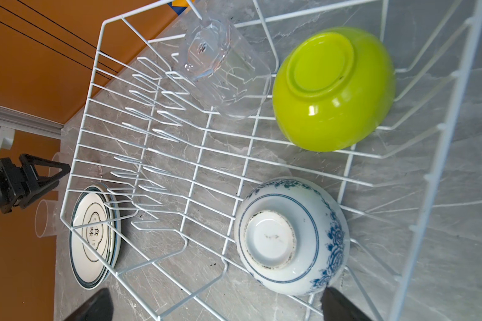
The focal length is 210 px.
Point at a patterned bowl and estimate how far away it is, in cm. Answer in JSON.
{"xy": [291, 234], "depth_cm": 17.6}
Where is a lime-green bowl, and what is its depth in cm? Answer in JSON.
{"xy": [333, 90], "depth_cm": 17.0}
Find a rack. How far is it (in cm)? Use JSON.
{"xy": [145, 123], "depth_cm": 45.7}
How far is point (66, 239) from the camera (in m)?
0.620
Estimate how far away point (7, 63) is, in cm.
51.7
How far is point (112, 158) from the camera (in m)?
0.520
